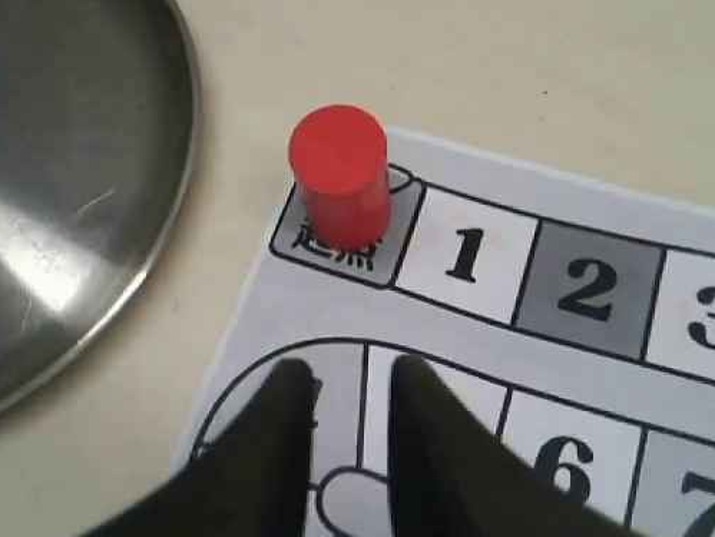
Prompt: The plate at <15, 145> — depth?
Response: around 30.4 cm

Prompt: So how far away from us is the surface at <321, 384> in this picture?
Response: around 26.5 cm

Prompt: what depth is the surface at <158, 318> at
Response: around 27.7 cm

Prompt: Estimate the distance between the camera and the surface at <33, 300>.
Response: around 27.9 cm

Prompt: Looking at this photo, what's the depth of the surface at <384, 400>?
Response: around 26.2 cm

